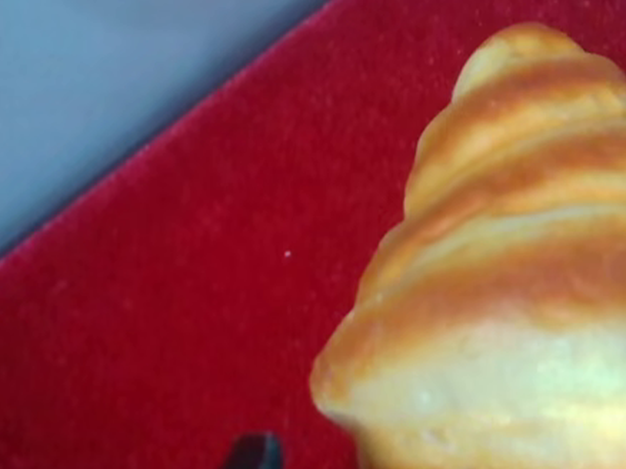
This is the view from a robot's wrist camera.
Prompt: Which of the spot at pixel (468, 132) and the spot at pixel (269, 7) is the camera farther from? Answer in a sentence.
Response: The spot at pixel (269, 7) is the farther one.

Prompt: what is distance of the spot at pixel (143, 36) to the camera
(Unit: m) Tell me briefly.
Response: Maybe 0.190 m.

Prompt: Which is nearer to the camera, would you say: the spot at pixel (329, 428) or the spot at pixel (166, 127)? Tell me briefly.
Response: The spot at pixel (329, 428), I think.

